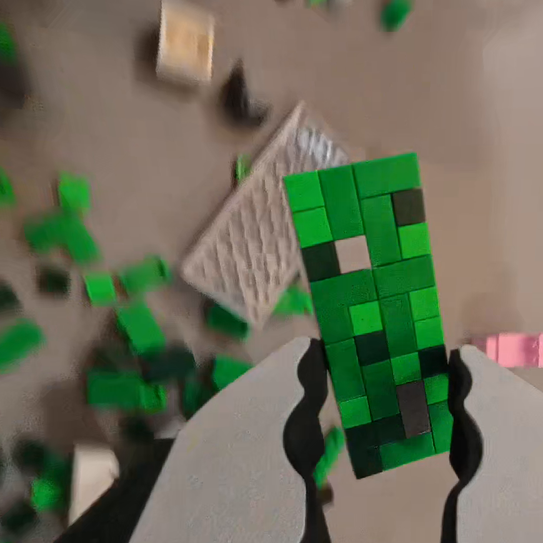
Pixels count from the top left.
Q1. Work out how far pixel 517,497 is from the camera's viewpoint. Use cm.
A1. Depth: 6.8 cm.

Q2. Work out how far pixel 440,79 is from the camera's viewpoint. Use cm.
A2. Depth: 24.3 cm.

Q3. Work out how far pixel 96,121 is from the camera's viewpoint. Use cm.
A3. Depth: 19.4 cm.

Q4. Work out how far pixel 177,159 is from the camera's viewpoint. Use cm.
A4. Depth: 20.2 cm.

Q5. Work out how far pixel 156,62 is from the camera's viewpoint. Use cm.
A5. Depth: 20.2 cm.

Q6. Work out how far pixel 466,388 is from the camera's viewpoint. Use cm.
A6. Depth: 9.9 cm.

